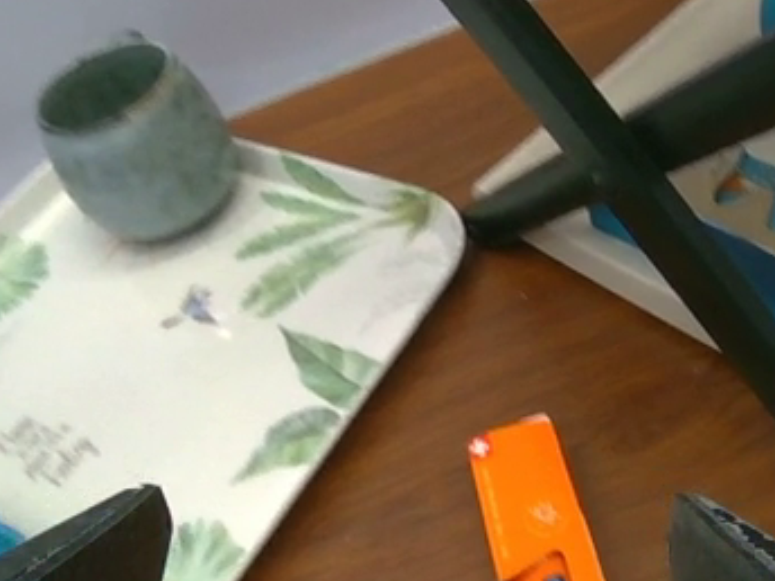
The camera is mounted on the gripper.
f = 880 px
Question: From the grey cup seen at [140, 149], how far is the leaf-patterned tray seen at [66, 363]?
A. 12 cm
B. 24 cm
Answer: A.

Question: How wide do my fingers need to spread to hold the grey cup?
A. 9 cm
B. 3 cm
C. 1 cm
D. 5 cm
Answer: A.

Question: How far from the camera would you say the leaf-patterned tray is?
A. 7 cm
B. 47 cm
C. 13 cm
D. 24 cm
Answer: B.

